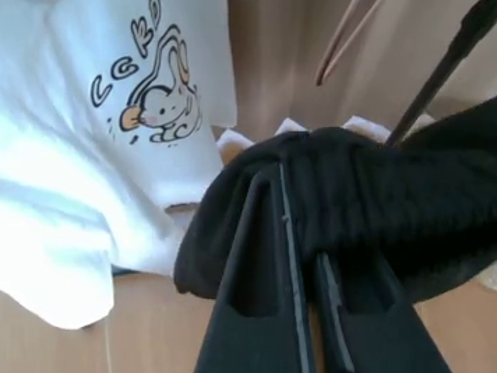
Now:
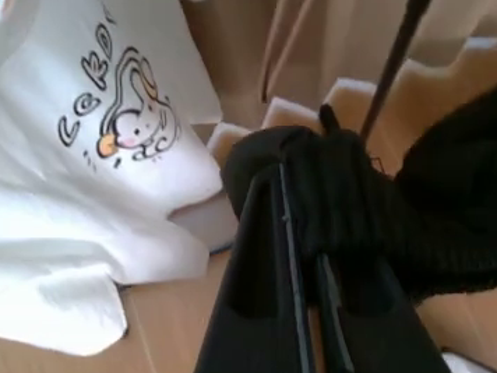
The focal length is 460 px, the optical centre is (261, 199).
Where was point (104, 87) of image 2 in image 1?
[145, 55]
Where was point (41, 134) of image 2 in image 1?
[77, 85]
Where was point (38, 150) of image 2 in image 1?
[72, 99]
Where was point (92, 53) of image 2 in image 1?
[142, 18]
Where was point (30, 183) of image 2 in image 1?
[59, 129]
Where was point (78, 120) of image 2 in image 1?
[112, 84]
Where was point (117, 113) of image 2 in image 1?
[149, 87]
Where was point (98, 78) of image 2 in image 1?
[142, 45]
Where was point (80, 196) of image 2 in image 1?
[99, 158]
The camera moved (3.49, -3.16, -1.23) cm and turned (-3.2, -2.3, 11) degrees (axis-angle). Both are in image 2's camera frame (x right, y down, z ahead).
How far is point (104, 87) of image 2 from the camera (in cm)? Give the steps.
Match in image 1: (145, 55)
Lens distortion: small
Without the rotation = (145, 55) rotated by (3.2, 2.3, -11) degrees = (135, 52)
Disparity in y = 52 - 87 = -35 px
Pixels from centre = 52 - 199 = -147 px
Depth = (focal length * move down - pixels from centre * move ahead) / disparity = (460 * (-3.16) - (-147) * (-1.23)) / (-35) = (-1453.6 - 180.81) / (-35) = -1634.41 / (-35) = 46.7 cm
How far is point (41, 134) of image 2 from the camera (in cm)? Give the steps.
Match in image 1: (77, 85)
Lens distortion: small
Without the rotation = (77, 85) rotated by (3.2, 2.3, -11) degrees = (75, 95)
Disparity in y = 95 - 134 = -39 px
Pixels from centre = 95 - 199 = -104 px
Depth = (focal length * move down - pixels from centre * move ahead) / disparity = (460 * (-3.16) - (-104) * (-1.23)) / (-39) = (-1453.6 - 127.92) / (-39) = -1581.52 / (-39) = 40.6 cm
